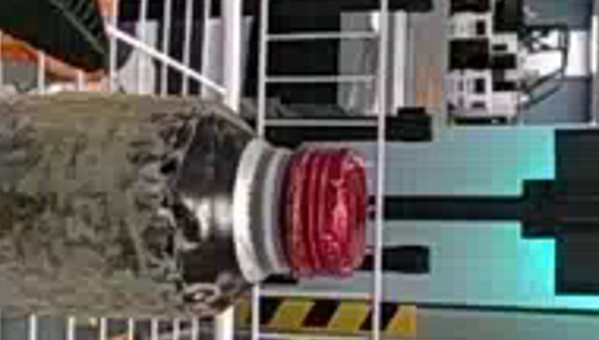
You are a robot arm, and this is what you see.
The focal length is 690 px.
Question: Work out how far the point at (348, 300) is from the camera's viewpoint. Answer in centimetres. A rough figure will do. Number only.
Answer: 203

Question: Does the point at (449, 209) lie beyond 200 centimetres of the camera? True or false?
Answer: false

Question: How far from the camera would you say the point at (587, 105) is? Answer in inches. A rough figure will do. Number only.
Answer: 310

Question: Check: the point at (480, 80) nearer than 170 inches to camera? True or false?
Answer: false

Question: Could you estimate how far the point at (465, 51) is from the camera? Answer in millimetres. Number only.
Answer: 8391

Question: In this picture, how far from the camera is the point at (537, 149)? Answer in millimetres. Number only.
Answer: 1986

